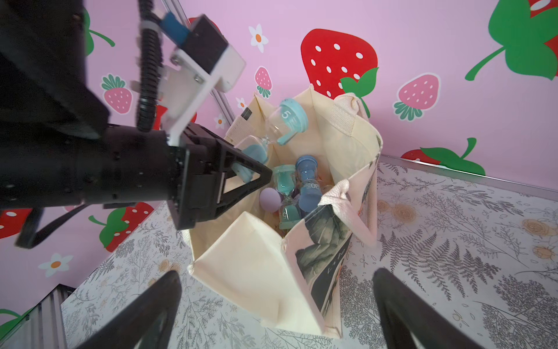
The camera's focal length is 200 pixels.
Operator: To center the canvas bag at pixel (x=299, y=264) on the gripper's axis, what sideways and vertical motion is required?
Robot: 0.9 inches right, 2.8 inches down.
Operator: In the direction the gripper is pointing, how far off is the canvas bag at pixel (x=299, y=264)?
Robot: 2.7 inches.
